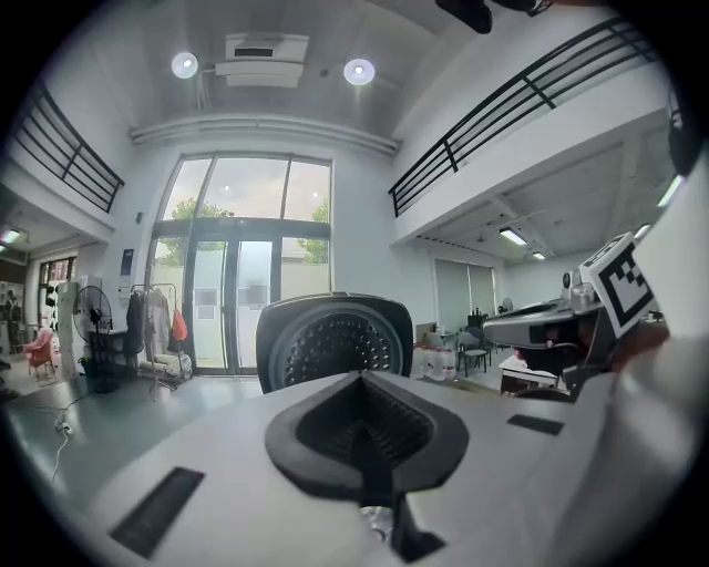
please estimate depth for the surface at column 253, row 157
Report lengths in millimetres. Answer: 2683 mm
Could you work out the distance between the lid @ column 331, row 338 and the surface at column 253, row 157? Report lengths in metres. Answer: 4.342 m
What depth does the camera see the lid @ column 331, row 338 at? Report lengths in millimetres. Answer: 261 mm
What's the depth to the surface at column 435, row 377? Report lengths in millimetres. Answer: 2331 mm
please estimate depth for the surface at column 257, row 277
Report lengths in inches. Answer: 102.6 in
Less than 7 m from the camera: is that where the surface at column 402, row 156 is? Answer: yes
